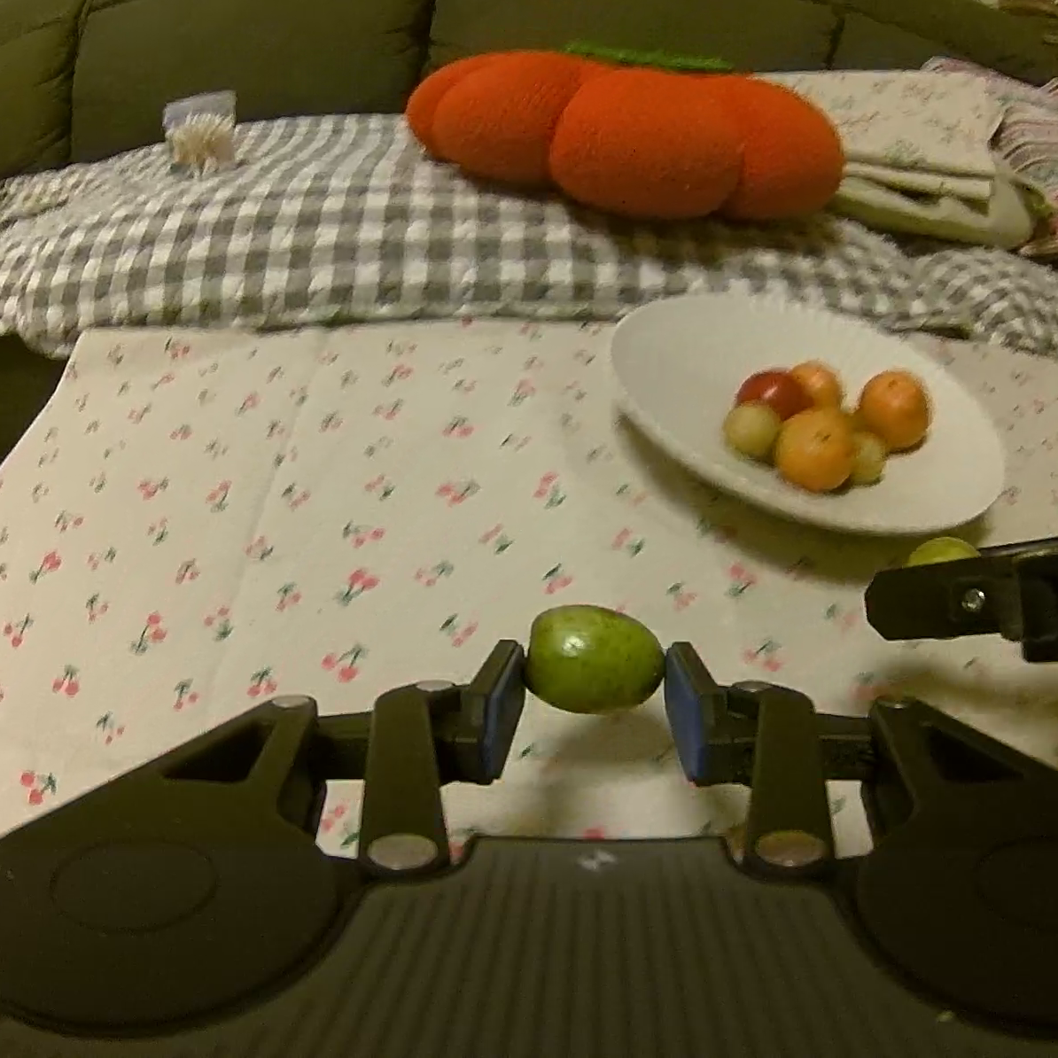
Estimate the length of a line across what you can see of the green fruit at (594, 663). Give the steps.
True span: about 2.4 cm
Endpoints: (594, 606), (594, 712)
Apparent span = 712 - 606 = 106 px
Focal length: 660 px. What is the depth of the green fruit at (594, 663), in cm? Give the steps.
Distance from the camera = focal length * true span / apparent span = 660 * 2.4 / 106 = 14.9 cm
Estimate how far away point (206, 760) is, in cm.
7.4
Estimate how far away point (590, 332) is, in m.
0.400
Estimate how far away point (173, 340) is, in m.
0.347
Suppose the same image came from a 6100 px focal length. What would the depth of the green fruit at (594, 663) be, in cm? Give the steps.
Distance from the camera = focal length * true span / apparent span = 6100 * 2.4 / 106 = 138.1 cm
